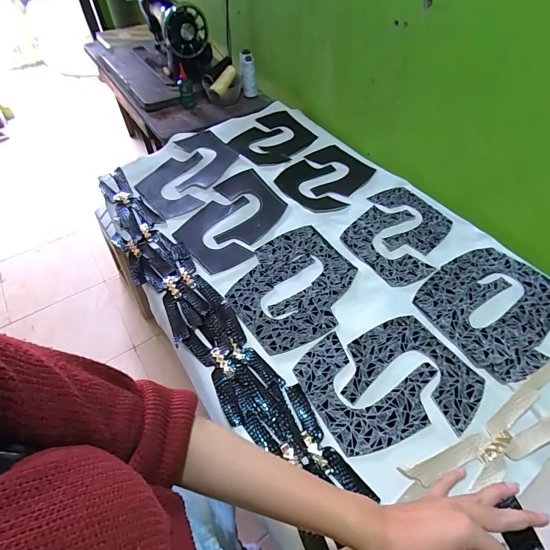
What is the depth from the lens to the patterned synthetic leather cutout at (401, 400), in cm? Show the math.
Edge pixels: (315, 410), (478, 375)
Physical span across the view: about 26.0 cm
Span in the image = sqrt((478 - 315)^2 + (410 - 375)^2) = 167 px
Focal length: about 340 px
Distance from the camera = focal length * physical span / span in the image = 340 * 26.0 / 167 = 52.9 cm
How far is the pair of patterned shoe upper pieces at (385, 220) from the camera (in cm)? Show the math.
Edge pixels: (360, 216), (433, 271)
Physical span across the view: about 19.1 cm
Span in the image = sqrt((433 - 360)^2 + (271 - 216)^2) = 91 px
Distance from the camera = focal length * physical span / span in the image = 340 * 19.1 / 91 = 71.4 cm
